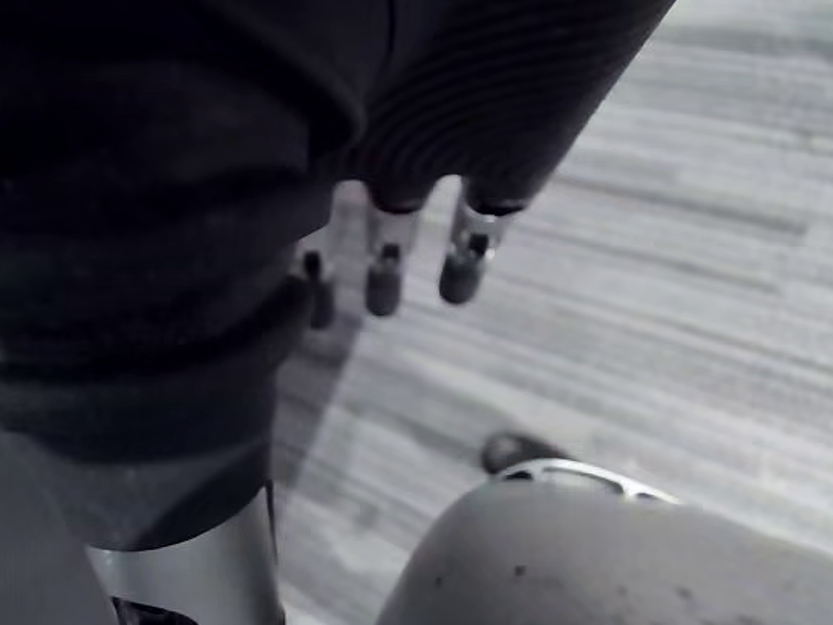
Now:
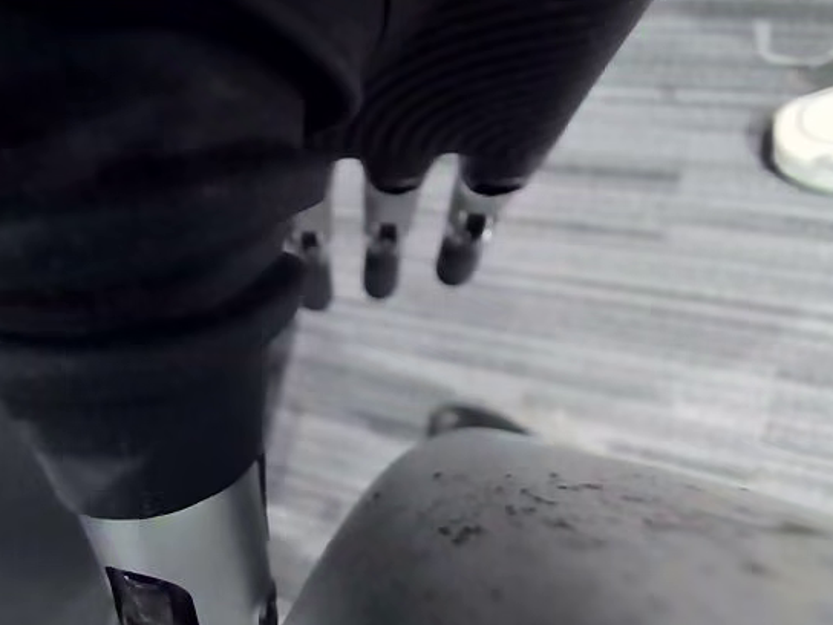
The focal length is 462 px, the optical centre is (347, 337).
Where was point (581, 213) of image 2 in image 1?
[688, 253]
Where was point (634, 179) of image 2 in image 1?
[754, 225]
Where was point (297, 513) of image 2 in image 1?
[335, 514]
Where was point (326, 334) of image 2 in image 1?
[390, 338]
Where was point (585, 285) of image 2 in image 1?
[681, 330]
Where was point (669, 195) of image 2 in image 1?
[792, 247]
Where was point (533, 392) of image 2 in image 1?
[604, 435]
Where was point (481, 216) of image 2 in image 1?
moved
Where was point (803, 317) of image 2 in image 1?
out of view
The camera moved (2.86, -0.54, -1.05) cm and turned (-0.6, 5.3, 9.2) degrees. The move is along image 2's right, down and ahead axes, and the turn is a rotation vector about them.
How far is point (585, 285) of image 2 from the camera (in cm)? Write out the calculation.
Match in image 1: (681, 330)
Lens distortion: small
Without the rotation = (681, 330) rotated by (0.6, -5.3, -9.2) degrees = (615, 279)
Shift in x = 615 - 585 = 30 px
Pixels from centre = 615 - 347 = 268 px
Depth = (focal length · move right - pixels from centre · move ahead) / shift = (462 · 2.86 - 268 · (-1.05)) / 30 = (1321.32 - (-281.4)) / 30 = 1602.72 / 30 = 53.4 cm
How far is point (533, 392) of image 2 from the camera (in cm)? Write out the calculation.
Match in image 1: (604, 435)
Lens distortion: small
Without the rotation = (604, 435) rotated by (0.6, -5.3, -9.2) degrees = (562, 389)
Shift in x = 562 - 533 = 29 px
Pixels from centre = 562 - 347 = 215 px
Depth = (focal length · move right - pixels from centre · move ahead) / shift = (462 · 2.86 - 215 · (-1.05)) / 29 = (1321.32 - (-225.75)) / 29 = 1547.07 / 29 = 53.3 cm
